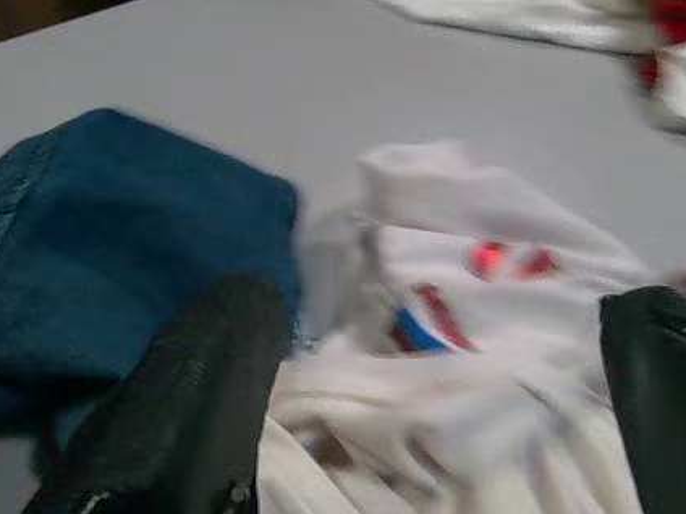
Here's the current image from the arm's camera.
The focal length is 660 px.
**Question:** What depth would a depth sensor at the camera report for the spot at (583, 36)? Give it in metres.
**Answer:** I'd say 0.581 m.

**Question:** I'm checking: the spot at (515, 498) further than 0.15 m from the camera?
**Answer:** yes

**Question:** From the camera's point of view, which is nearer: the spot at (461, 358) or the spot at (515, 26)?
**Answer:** The spot at (461, 358) is nearer.

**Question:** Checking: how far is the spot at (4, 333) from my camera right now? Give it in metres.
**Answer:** Roughly 0.234 m.

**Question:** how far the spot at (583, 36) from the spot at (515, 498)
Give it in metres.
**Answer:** Straight line: 0.498 m.

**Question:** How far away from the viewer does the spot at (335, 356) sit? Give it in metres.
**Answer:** 0.255 m, roughly.

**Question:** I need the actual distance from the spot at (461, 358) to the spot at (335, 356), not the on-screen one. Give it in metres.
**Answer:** It's about 0.049 m.

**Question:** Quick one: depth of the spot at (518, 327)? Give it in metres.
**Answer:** The spot at (518, 327) sits about 0.246 m away.

